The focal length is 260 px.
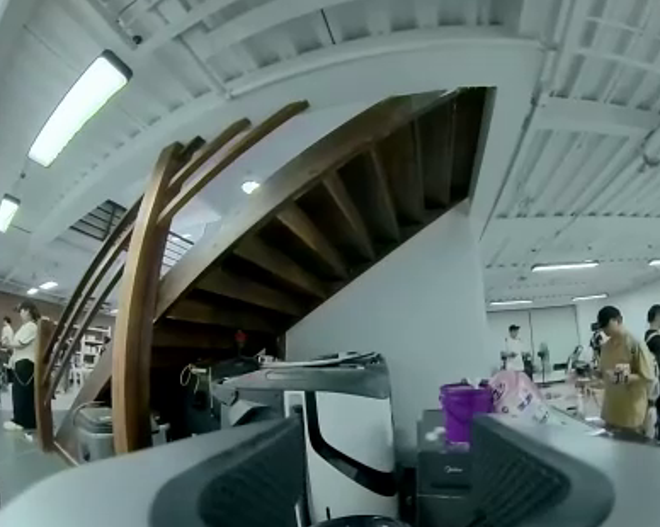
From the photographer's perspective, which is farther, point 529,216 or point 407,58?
point 529,216

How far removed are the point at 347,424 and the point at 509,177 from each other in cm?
194.1

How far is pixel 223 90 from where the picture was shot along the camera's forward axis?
1.221 meters

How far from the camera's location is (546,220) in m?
2.388

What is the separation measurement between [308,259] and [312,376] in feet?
3.527

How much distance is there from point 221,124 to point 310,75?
62.0 centimetres

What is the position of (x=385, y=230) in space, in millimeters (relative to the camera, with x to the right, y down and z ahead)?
(438, -274, 2035)

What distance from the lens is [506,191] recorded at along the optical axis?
69.39 inches

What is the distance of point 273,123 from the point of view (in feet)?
4.271

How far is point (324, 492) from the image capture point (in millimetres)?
681

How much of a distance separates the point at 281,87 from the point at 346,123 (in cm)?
37.6

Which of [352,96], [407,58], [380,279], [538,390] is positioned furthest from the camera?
[380,279]

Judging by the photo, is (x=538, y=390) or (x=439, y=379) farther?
(x=439, y=379)

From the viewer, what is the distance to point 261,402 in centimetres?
83.8

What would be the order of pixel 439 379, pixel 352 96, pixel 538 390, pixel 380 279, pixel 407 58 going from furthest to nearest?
pixel 380 279, pixel 439 379, pixel 352 96, pixel 407 58, pixel 538 390

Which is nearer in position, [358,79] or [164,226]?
[358,79]

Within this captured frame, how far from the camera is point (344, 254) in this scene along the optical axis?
2118mm

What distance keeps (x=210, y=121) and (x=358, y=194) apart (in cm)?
98.7

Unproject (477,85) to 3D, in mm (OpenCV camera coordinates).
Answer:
(675, -911, 1016)

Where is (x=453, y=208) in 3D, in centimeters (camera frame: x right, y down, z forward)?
(111.9, -53.8, 218.0)

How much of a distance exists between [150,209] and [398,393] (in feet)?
7.089

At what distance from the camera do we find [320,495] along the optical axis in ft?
2.218

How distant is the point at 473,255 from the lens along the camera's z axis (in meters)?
2.051
